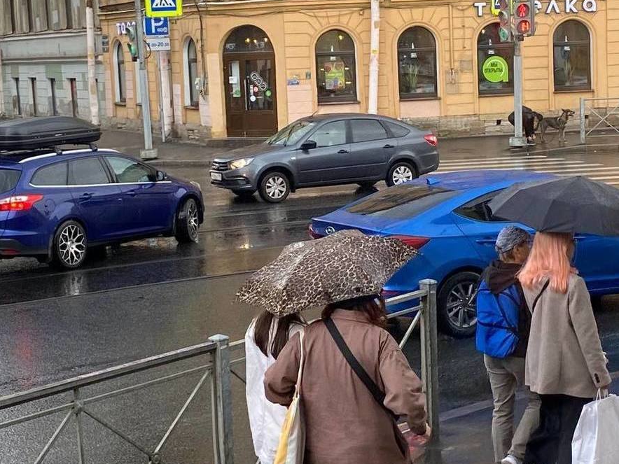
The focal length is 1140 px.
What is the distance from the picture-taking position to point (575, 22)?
35.7 meters

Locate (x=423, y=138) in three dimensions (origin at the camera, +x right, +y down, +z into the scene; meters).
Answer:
(2.25, -1.86, 22.49)

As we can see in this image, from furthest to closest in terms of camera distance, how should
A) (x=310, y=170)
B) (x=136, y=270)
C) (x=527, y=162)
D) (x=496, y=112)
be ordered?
(x=496, y=112) → (x=527, y=162) → (x=310, y=170) → (x=136, y=270)

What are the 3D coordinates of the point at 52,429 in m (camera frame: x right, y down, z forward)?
(-1.86, 1.43, 8.29)

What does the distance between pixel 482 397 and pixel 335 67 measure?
26226mm

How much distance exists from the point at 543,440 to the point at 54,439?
273 cm

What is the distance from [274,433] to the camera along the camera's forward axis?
5.15m

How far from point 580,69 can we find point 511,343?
102 ft

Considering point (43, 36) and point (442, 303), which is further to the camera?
point (43, 36)

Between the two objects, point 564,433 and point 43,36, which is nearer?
point 564,433

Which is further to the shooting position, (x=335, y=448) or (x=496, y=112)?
(x=496, y=112)

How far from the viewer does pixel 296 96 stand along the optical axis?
33.9 meters

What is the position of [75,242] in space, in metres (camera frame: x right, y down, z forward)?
(-3.14, 0.14, 15.38)

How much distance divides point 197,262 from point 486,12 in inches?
869

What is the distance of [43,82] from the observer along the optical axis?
5019 cm

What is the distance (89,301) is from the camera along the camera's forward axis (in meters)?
13.1

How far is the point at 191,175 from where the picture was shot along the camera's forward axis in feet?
92.1

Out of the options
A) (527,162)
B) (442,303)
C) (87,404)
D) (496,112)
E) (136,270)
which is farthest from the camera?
(496,112)

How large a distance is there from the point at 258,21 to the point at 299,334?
3029 cm

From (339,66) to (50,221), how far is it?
20483mm

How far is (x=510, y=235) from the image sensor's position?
660 centimetres

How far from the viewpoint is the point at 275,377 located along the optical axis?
4681 millimetres

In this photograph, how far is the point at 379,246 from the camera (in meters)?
4.79
